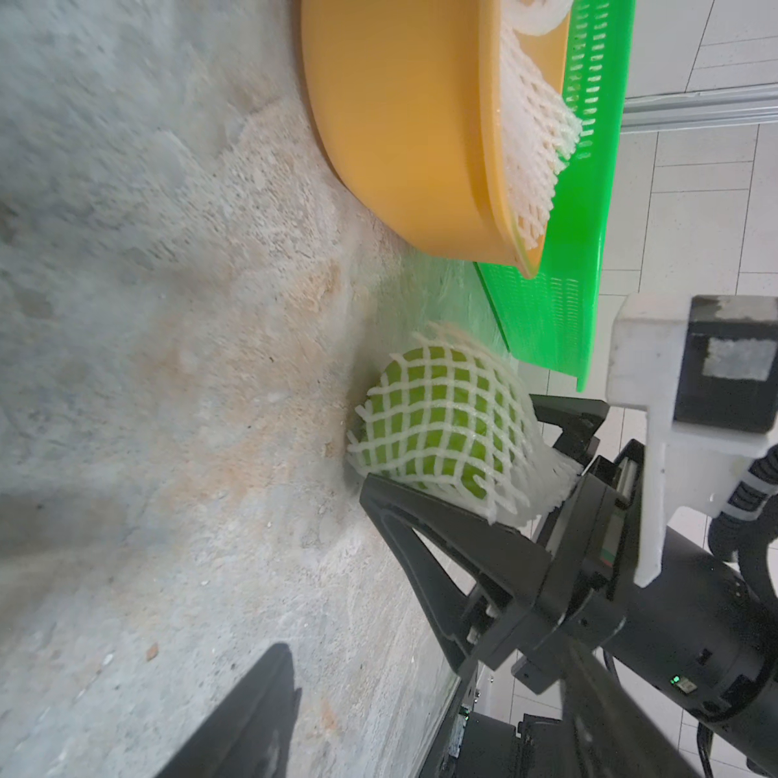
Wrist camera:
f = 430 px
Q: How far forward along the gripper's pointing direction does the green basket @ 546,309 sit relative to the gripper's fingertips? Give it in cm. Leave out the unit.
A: 30.1
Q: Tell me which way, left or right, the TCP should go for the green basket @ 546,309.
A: right
